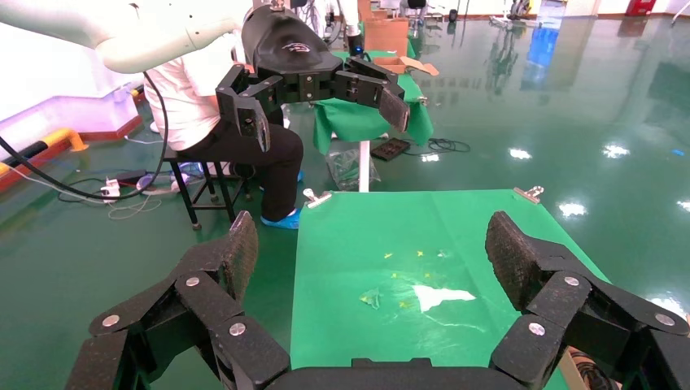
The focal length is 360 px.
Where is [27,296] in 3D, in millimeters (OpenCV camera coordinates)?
(-1313, 402, 1442)

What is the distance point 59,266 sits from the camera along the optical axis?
1583 millimetres

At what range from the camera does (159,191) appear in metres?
2.072

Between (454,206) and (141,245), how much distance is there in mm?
1516

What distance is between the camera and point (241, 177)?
2.096 meters

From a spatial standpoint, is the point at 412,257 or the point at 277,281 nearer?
the point at 412,257

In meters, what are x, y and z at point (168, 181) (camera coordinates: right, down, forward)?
(-1.095, -0.107, 2.159)

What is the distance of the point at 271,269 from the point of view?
1.587 meters

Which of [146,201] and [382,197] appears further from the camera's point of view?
[146,201]

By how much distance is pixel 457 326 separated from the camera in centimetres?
58.2

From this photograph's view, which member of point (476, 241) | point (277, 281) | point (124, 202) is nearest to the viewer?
point (476, 241)

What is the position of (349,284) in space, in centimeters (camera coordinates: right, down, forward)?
(0.4, 15.9, 65.8)

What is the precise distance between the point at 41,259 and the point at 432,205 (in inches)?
70.71

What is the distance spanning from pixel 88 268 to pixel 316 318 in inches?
58.16

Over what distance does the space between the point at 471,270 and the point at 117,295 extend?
1.440m

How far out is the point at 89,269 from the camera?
1.570 m

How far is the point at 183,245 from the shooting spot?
1692mm

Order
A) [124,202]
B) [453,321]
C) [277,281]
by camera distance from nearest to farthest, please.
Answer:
[453,321]
[277,281]
[124,202]

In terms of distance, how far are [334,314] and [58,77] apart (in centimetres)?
282.6

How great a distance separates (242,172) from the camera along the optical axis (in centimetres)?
209.1

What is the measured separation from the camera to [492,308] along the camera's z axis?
611mm

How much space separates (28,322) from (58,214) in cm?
74.8
